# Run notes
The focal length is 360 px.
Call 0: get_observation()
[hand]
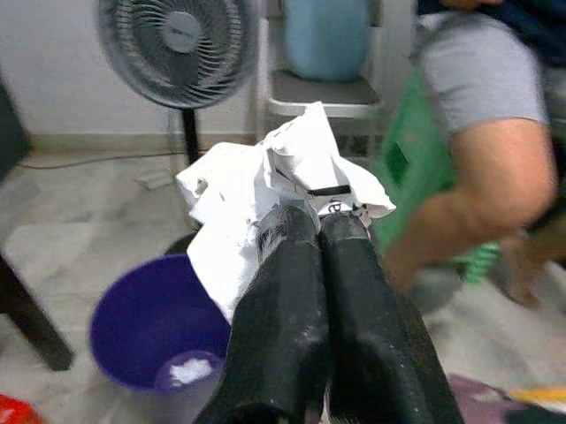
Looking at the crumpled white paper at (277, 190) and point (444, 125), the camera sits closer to the crumpled white paper at (277, 190).
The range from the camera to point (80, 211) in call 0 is 1215 millimeters.
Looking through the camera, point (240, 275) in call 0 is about 114 millimeters away.
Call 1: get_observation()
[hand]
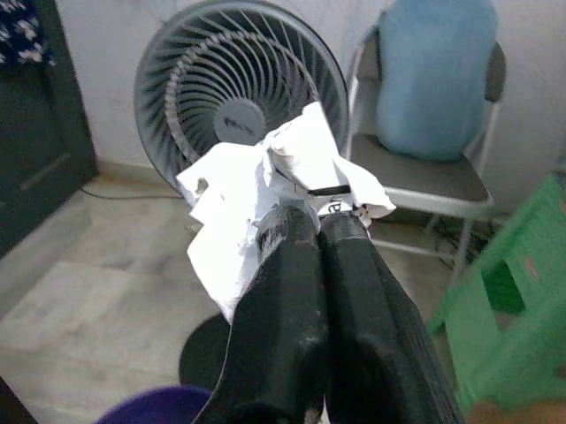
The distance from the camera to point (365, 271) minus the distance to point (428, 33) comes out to -834 millimeters.
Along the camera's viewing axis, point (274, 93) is 421 millimeters out.
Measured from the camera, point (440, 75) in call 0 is 646 millimeters away.
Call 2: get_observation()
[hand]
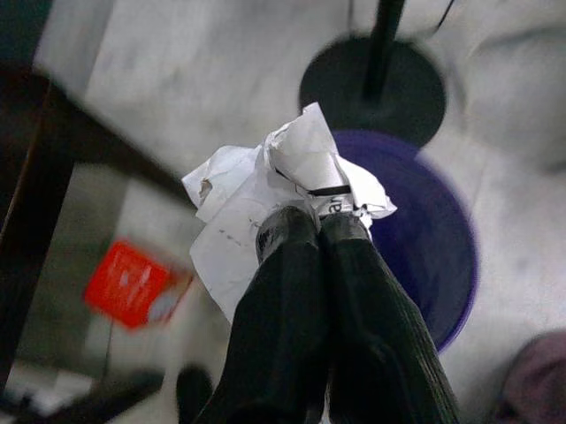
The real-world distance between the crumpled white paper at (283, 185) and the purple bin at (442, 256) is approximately 380 millimeters.
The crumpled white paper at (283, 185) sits 105 millimeters from the camera.
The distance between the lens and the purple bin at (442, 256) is 427 millimeters.
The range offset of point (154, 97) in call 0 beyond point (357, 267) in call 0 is 558 millimeters.
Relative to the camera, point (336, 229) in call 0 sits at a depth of 82 millimeters.
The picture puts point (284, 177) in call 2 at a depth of 104 millimeters.
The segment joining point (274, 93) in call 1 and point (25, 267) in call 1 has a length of 1019 millimeters.
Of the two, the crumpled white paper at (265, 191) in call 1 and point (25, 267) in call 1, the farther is point (25, 267) in call 1.
